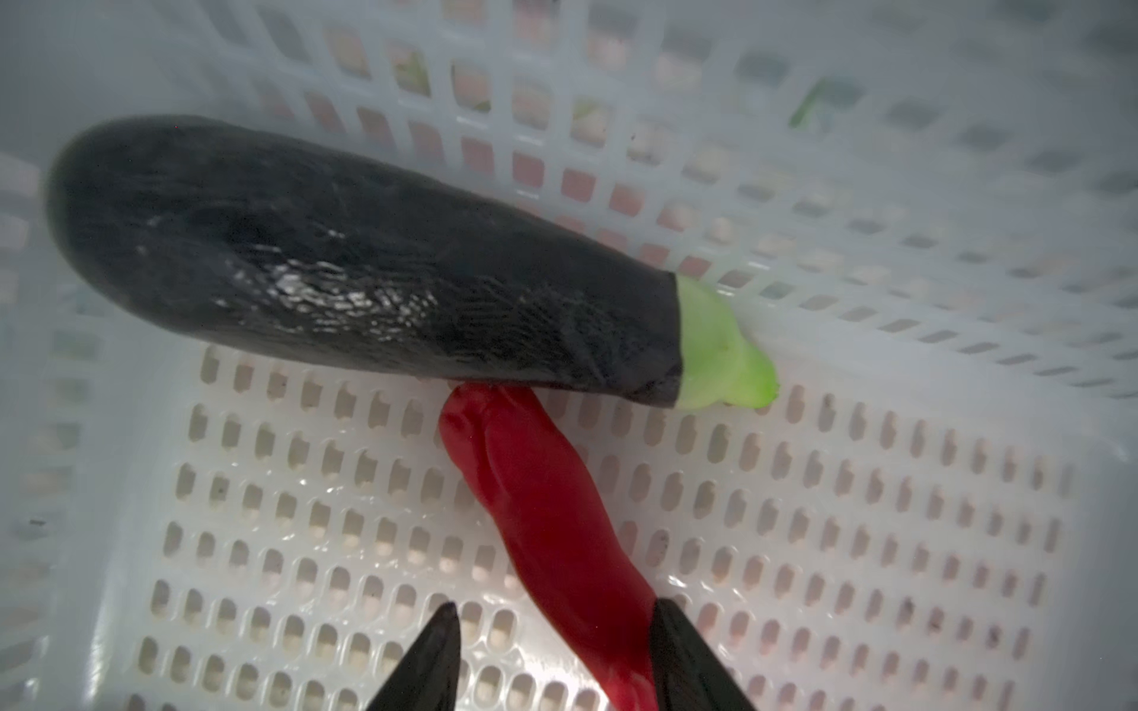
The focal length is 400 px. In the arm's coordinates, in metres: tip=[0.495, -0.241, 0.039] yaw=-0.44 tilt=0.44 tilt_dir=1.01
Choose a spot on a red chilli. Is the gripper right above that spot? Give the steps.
Red chilli: at (541, 511)
Where the gripper would land: (549, 614)
Error right in the picture ≈ -0.002 m
Error up in the picture ≈ 0.022 m
Picture right, in the arm's axes = (cos(yaw), sin(yaw)) = (cos(-0.44), sin(-0.44)) = (0.905, -0.426)
Picture up, in the arm's axes = (-sin(yaw), cos(yaw)) = (0.426, 0.905)
Move = error right × picture right + error up × picture up = -0.002 × (0.905, -0.426) + 0.022 × (0.426, 0.905) = (0.008, 0.021) m
Target = tip + move = (0.495, -0.241) + (0.008, 0.021) = (0.503, -0.220) m
Distance to move = √(0.008² + 0.021²) = 0.022 m
Lined up (within 0.02 m)? 0.022 ≥ 0.02, so no
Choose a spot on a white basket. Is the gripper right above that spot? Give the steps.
White basket: at (863, 492)
Where the gripper would land: (549, 614)
Error right in the picture ≈ 0.095 m
Error up in the picture ≈ 0.021 m
Picture right, in the arm's axes = (cos(yaw), sin(yaw)) = (cos(-0.44), sin(-0.44)) = (0.905, -0.426)
Picture up, in the arm's axes = (-sin(yaw), cos(yaw)) = (0.426, 0.905)
Move = error right × picture right + error up × picture up = 0.095 × (0.905, -0.426) + 0.021 × (0.426, 0.905) = (0.095, -0.021) m
Target = tip + move = (0.495, -0.241) + (0.095, -0.021) = (0.590, -0.262) m
Distance to move = √(0.095² + (-0.021)²) = 0.097 m
Lined up (within 0.02 m)? 0.097 ≥ 0.02, so no
